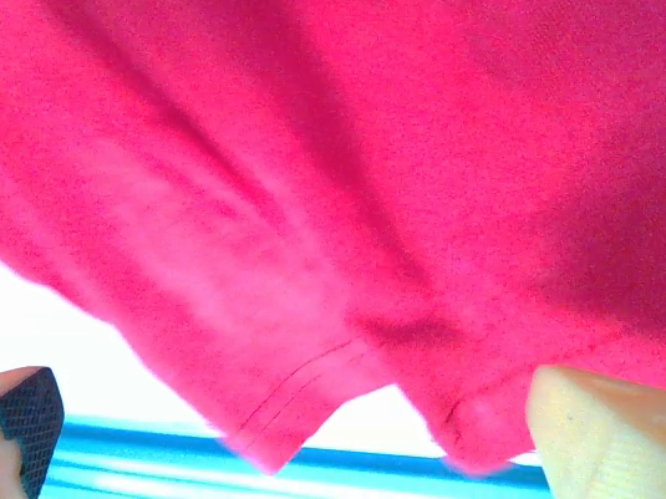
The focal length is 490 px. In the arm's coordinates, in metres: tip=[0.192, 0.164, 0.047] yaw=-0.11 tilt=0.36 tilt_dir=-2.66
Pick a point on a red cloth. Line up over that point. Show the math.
Red cloth: at (336, 149)
Spot straight below the gripper: (345, 241)
Gap right in the picture ~ -0.005 m
Gap up in the picture ~ 0.024 m
Picture right, in the arm's axes = (cos(yaw), sin(yaw)) = (cos(-0.11), sin(-0.11)) = (0.994, -0.110)
Picture up, in the arm's axes = (-sin(yaw), cos(yaw)) = (0.110, 0.994)
Move = gap right * picture right + gap up * picture up = -0.005 * (0.994, -0.110) + 0.024 * (0.110, 0.994) = (-0.002, 0.024) m
Target = tip + move = (0.192, 0.164) + (-0.002, 0.024) = (0.190, 0.188) m
Distance to move = sqrt((-0.002)**2 + 0.024**2) = 0.024 m
Lined up already (within 0.02 m)? 0.024 >= 0.02, so no
